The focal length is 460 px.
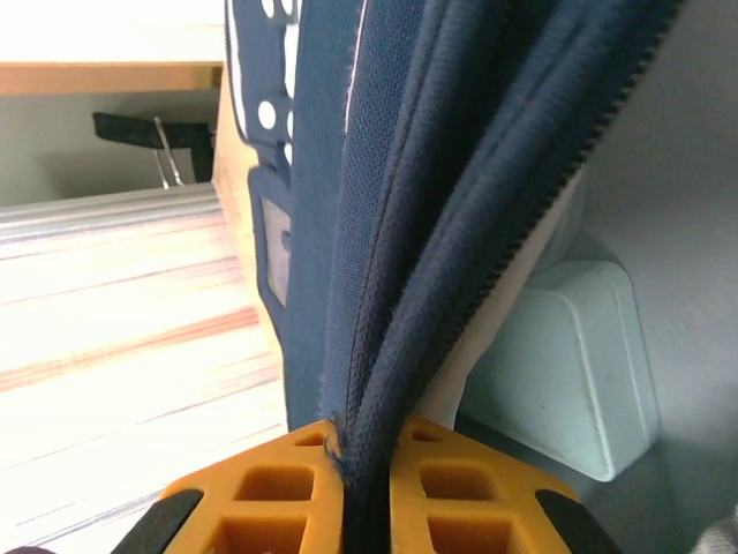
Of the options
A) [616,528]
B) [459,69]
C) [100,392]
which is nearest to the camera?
[459,69]

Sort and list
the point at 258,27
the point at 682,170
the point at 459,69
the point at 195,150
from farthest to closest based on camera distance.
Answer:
the point at 195,150
the point at 258,27
the point at 682,170
the point at 459,69

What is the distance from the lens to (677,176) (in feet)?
0.51

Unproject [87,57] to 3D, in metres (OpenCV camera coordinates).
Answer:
(-0.368, -0.286, 0.594)

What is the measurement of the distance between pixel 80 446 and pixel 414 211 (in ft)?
2.47

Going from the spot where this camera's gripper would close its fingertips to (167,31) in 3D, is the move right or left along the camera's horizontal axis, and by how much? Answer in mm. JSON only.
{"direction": "left", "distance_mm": 271}

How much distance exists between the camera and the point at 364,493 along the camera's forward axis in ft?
0.22

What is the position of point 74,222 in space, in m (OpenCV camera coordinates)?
(-0.483, -0.086, 0.745)

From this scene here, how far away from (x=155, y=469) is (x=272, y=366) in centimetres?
22.8

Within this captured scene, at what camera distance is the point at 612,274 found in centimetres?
17.6

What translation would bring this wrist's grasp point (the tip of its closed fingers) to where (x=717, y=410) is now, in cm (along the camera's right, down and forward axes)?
(12.3, 1.4, 6.5)

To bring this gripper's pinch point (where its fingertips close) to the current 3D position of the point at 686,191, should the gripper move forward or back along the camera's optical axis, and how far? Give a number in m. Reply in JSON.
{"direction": "forward", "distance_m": 0.059}

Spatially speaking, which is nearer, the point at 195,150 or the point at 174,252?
the point at 174,252

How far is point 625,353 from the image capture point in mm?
173

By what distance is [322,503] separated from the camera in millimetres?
60

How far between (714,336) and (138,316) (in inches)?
29.88

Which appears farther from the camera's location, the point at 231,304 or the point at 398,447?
the point at 231,304

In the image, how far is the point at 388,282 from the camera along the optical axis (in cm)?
6.7

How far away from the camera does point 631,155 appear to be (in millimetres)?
165

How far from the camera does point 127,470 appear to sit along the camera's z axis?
25.51 inches

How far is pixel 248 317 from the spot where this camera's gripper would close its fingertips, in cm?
73.1

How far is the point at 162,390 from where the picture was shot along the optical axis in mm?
705

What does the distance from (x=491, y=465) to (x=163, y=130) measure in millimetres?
2840

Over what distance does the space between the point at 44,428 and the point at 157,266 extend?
287mm

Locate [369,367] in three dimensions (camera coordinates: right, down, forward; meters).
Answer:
(0.001, 0.014, 0.071)

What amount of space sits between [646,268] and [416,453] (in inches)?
5.51

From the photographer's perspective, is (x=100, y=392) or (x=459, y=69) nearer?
(x=459, y=69)
